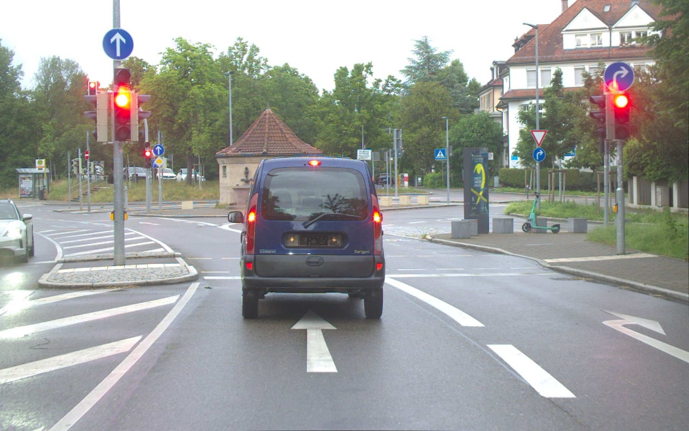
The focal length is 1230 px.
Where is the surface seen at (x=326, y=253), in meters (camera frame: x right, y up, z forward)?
(-0.17, -0.45, 13.35)

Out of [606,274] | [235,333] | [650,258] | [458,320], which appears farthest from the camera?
[650,258]

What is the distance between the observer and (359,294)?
1370 cm

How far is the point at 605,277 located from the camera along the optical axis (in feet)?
64.2

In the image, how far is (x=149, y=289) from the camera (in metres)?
18.2

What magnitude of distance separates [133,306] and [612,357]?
6904 millimetres

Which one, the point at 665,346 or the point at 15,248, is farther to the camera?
the point at 15,248

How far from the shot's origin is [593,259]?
24.2 meters

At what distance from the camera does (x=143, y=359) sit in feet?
35.2

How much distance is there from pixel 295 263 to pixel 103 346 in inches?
95.1

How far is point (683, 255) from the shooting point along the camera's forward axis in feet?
77.4

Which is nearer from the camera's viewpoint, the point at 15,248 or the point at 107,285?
the point at 107,285

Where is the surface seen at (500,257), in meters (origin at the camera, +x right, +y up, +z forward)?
(3.29, -0.96, 25.53)

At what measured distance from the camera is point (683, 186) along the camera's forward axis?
182 feet

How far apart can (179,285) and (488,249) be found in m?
11.5

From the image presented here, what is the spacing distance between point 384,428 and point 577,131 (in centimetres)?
5066

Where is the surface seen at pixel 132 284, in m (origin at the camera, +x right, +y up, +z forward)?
(-3.14, -1.10, 18.41)

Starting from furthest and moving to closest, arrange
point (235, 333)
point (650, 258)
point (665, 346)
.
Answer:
point (650, 258) > point (235, 333) > point (665, 346)

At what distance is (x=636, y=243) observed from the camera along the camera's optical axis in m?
26.5

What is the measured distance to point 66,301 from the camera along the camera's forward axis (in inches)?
662

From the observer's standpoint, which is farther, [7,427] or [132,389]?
[132,389]

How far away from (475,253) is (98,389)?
18239 mm

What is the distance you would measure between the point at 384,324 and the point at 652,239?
47.3ft
